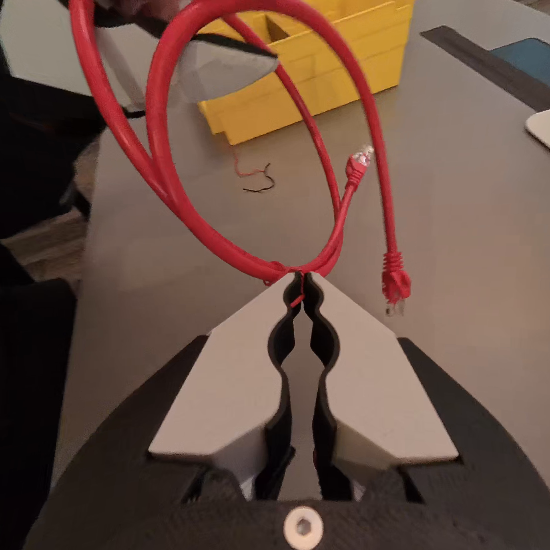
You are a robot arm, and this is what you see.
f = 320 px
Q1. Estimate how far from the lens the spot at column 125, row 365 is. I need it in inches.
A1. Depth: 11.7 inches.

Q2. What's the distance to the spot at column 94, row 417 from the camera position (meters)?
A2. Maybe 0.272 meters.

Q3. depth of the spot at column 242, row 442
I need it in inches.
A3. Around 2.5 inches.

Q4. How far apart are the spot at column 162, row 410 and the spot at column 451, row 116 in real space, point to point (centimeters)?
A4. 49.0 centimeters

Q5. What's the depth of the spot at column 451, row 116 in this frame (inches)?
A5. I'd say 16.6 inches.

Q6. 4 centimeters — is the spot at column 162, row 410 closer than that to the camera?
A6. no

